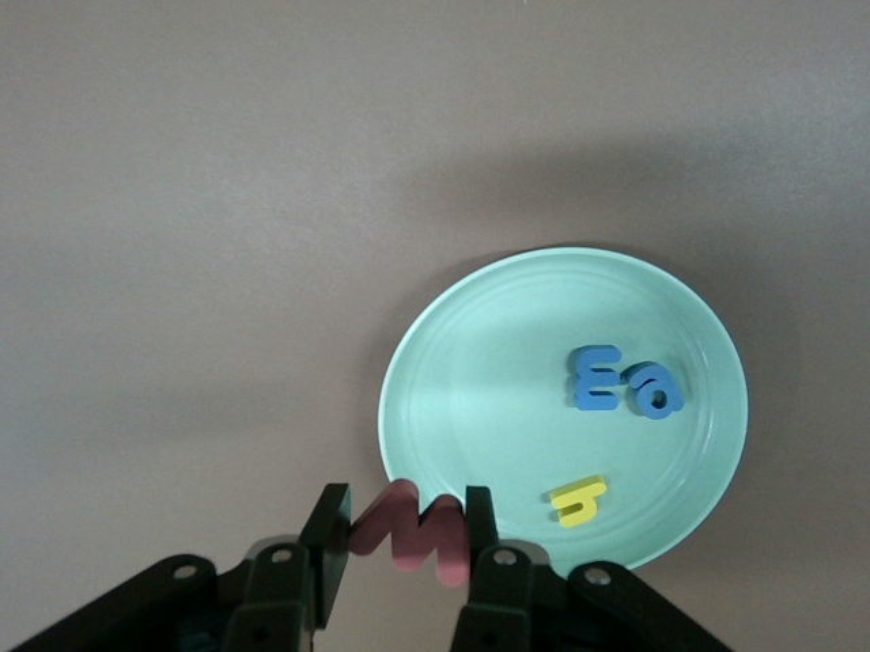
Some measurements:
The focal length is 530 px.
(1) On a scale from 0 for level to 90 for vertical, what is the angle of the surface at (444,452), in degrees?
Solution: 16°
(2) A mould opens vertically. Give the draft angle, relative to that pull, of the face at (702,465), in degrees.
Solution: 47°
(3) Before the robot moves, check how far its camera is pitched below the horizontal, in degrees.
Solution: 75°
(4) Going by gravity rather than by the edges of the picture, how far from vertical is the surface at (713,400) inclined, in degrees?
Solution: 43°
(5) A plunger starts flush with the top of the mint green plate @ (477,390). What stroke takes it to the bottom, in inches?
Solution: 0.9 inches
